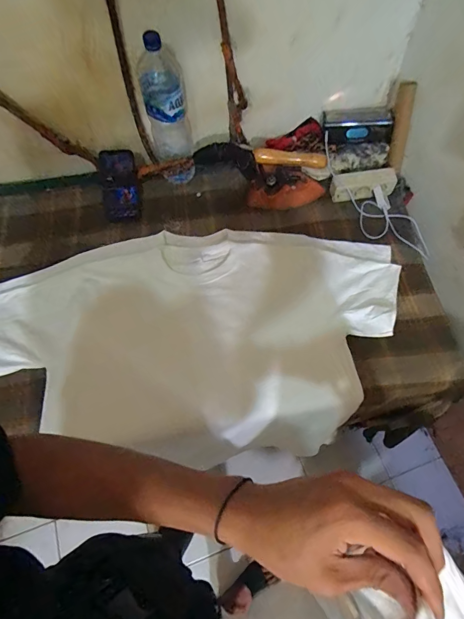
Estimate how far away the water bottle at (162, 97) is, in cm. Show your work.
Endpoints: (148, 29), (185, 184)
Physical size ≈ 34.6 cm
Size in pixels = √((185 - 148)² + (184 - 29)²) = 159 px
Focal length ≈ 360 px
Depth = focal length × physical size / size in pixels = 360 × 34.6 / 159 = 78.3 cm
